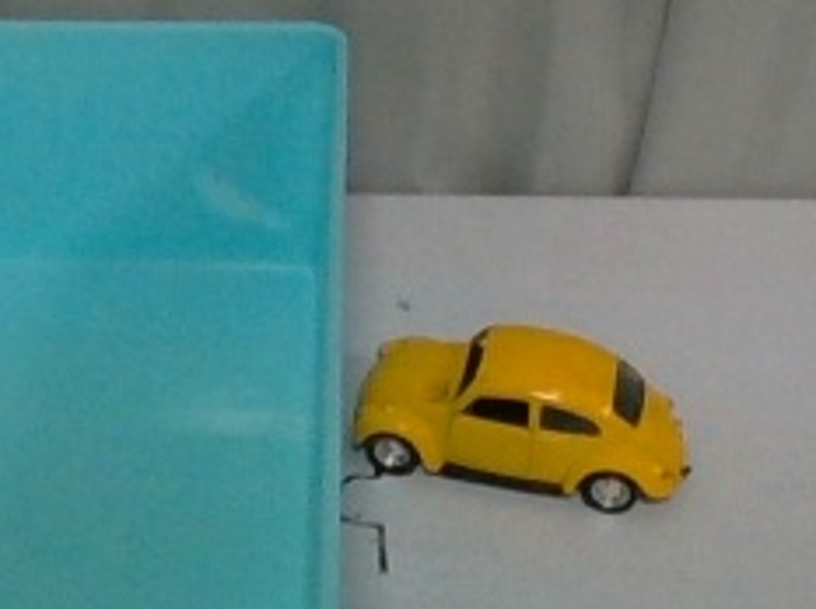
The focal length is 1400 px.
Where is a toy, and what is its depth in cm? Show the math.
Location: (537, 411)
Opposite edges: (365, 383), (685, 439)
Size in the image = √((685 − 365)² + (439 − 383)²) = 325 px
True size ≈ 10.4 cm
Distance = focal length × true size / size in the image = 1400 × 10.4 / 325 = 44.8 cm
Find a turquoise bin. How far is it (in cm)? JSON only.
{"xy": [33, 239], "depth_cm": 53.8}
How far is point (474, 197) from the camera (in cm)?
59.4
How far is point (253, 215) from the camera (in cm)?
53.0
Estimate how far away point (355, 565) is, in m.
0.424
